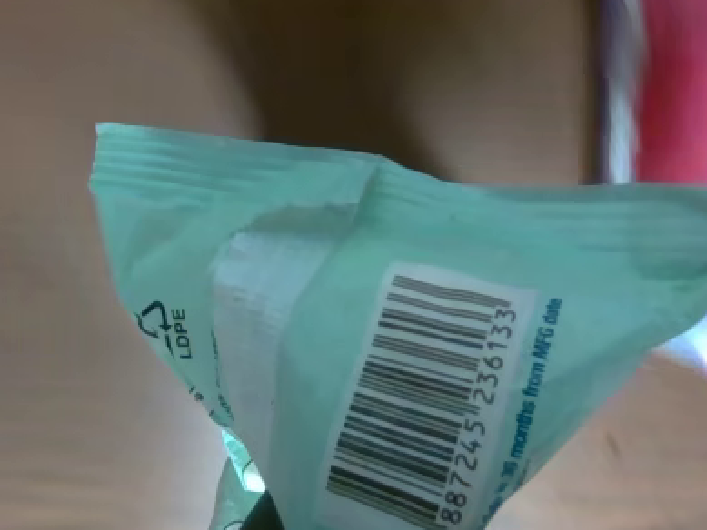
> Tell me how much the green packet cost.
I can't tell what the green packet cost from this photo.
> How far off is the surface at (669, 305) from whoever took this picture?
~0.073 meters
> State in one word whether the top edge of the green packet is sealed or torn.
Sealed
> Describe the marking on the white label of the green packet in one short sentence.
It has a black striped barcode with a row of digits beside it.
